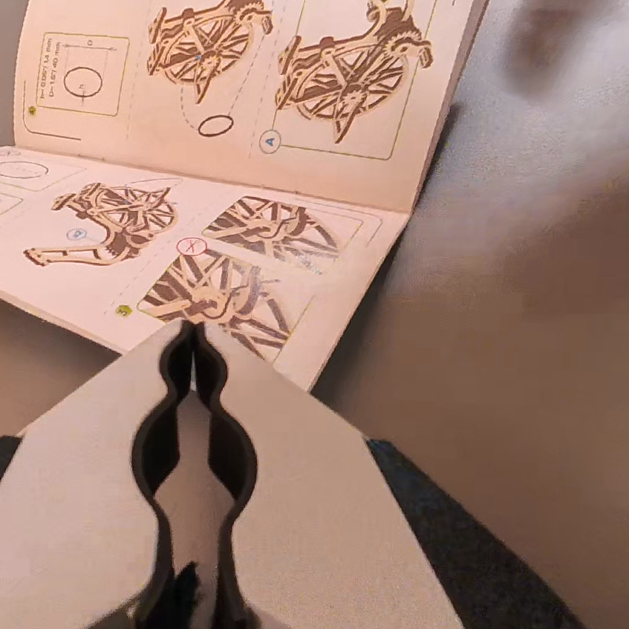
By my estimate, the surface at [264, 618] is six centimetres from the camera.
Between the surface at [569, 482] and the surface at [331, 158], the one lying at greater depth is the surface at [331, 158].
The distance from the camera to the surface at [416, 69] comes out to twenty centimetres.
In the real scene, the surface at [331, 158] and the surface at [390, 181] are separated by two centimetres, point to point.
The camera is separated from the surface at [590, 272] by eighteen centimetres.
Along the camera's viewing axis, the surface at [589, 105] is twenty-one centimetres out.
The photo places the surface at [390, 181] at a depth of twenty centimetres.
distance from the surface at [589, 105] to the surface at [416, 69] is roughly six centimetres
